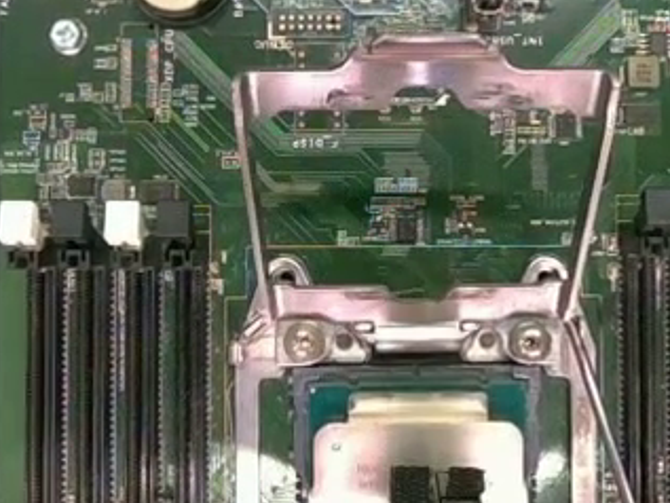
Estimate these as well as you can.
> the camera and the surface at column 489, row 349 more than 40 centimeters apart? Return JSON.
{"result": false}
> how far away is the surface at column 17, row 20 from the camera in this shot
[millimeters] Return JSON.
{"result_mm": 180}
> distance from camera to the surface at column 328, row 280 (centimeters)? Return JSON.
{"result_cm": 17.9}
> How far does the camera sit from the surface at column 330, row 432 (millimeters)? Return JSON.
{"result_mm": 173}
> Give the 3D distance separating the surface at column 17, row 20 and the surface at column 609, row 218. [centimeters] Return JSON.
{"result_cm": 13.4}
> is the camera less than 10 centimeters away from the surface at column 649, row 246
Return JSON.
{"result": false}
